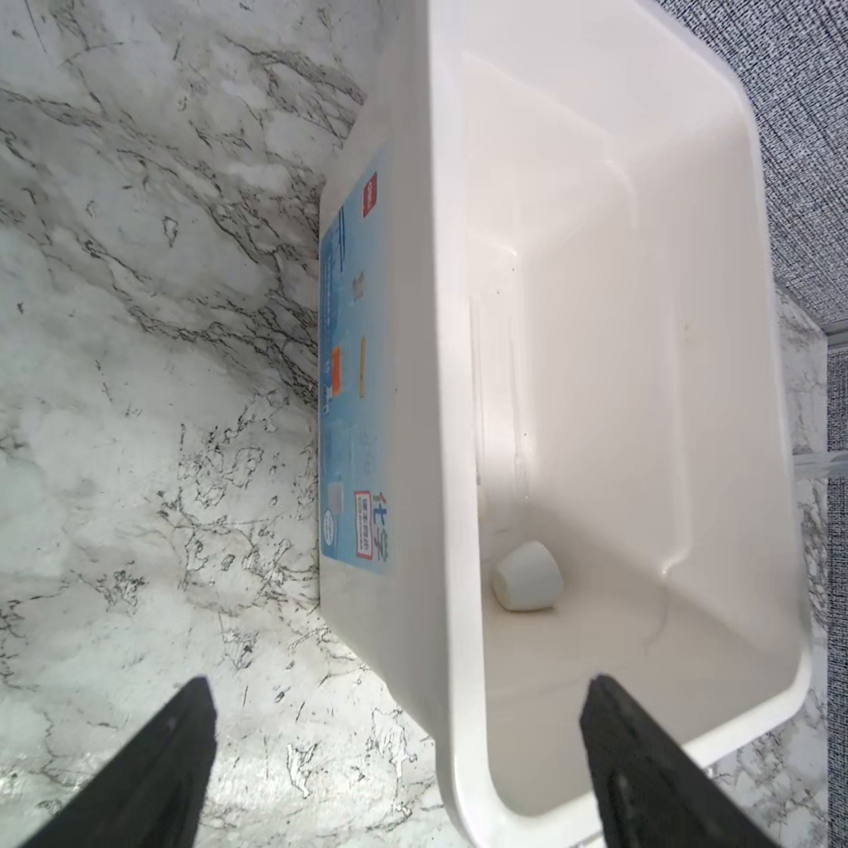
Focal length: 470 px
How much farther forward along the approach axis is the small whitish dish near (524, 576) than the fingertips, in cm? The small whitish dish near (524, 576): 19.7 cm.
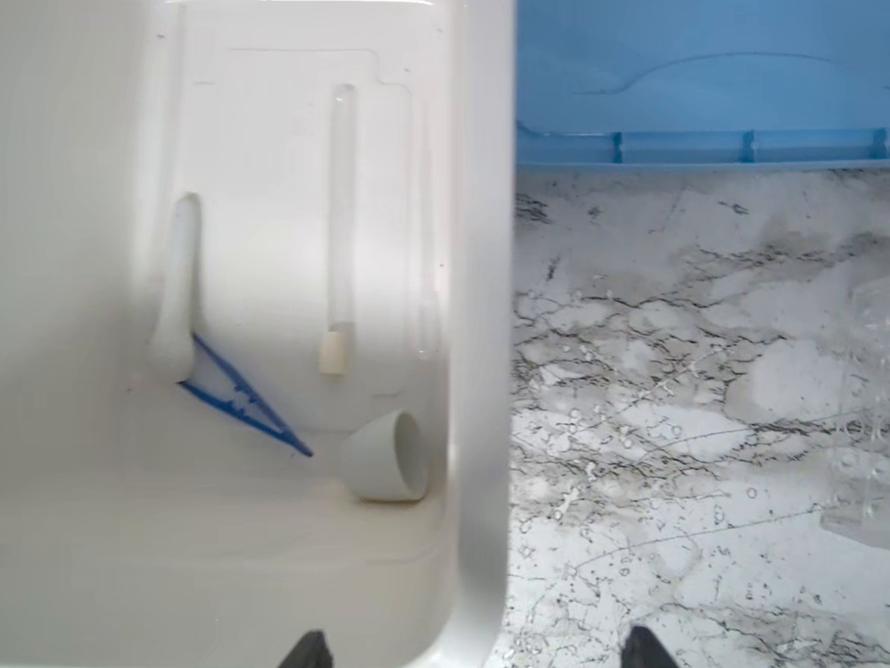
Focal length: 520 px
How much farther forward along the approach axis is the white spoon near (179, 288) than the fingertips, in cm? The white spoon near (179, 288): 23.5 cm.
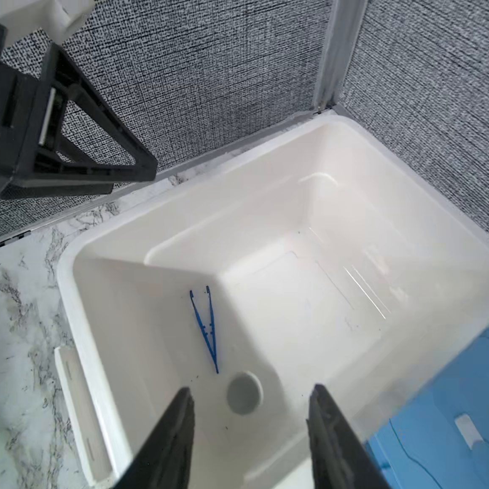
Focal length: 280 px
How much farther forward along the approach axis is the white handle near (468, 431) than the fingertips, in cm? The white handle near (468, 431): 13.1 cm.
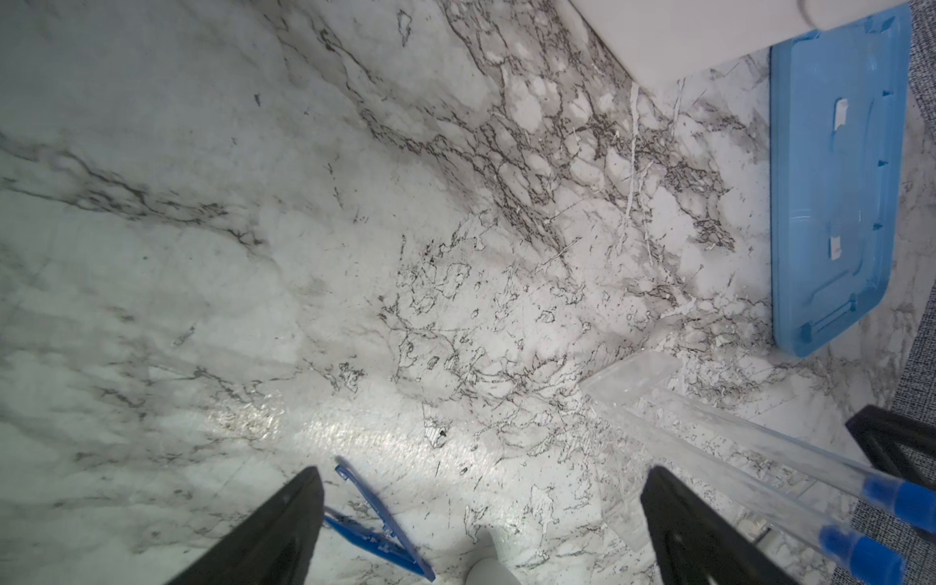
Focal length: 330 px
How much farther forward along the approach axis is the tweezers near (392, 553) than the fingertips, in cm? The tweezers near (392, 553): 5.9 cm.
